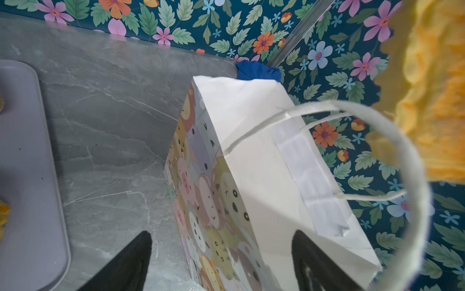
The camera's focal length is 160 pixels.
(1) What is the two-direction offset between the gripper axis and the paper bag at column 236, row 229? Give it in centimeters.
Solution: Right: 1.2 cm; down: 2.7 cm.
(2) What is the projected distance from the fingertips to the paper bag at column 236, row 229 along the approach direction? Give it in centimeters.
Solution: Approx. 2.8 cm.
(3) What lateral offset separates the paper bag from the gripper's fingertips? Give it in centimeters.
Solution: Right: 1.2 cm.
